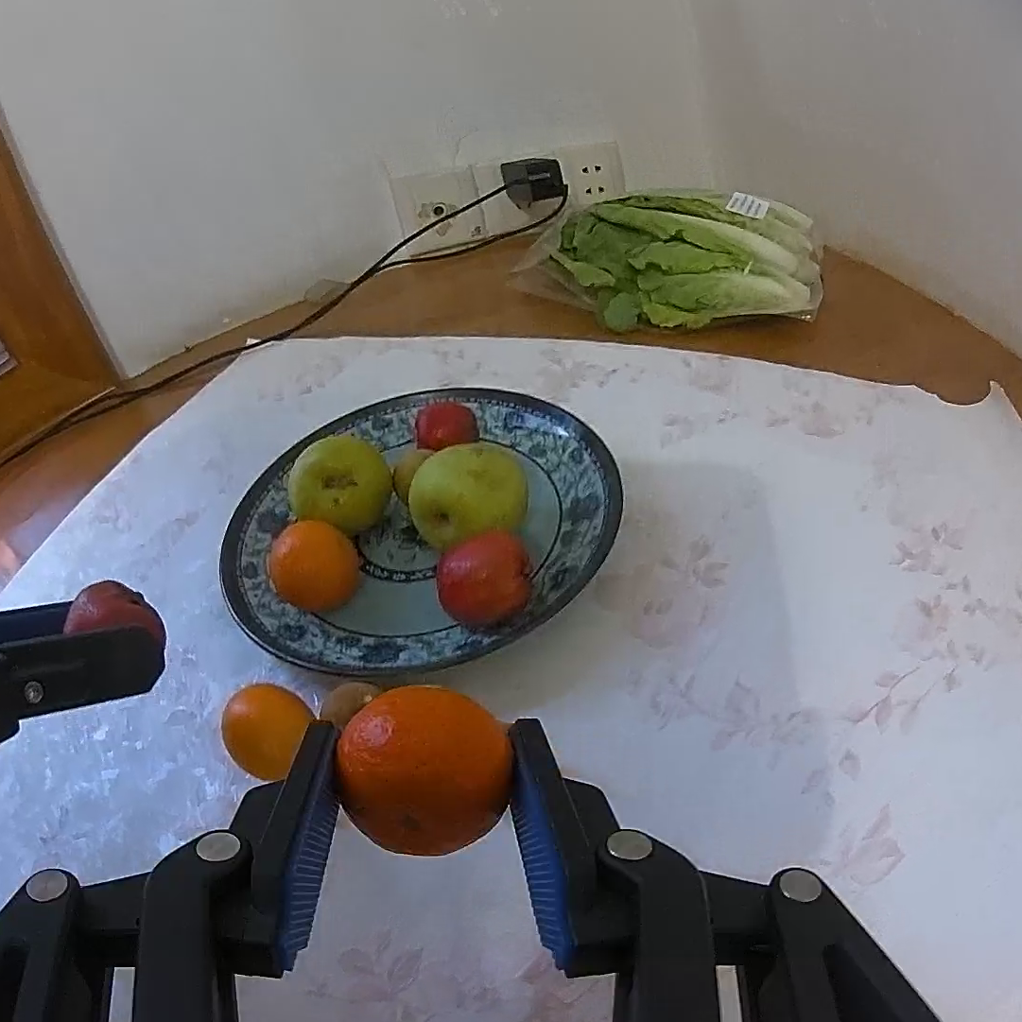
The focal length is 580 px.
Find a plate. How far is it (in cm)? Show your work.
Position in the image: (602, 492)
Opposite edges: (221, 588), (620, 476)
Span in pixels = sqrt((620 - 221)^2 + (588 - 476)^2) = 414 px
True span: about 17.3 cm
Depth = focal length * true span / span in pixels = 580 * 17.3 / 414 = 24.2 cm
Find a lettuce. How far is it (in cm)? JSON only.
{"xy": [683, 255], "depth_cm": 32.1}
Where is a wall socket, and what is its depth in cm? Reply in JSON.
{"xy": [594, 173], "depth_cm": 50.9}
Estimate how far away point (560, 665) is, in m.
0.20
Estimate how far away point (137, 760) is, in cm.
20.9
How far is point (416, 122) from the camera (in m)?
0.44
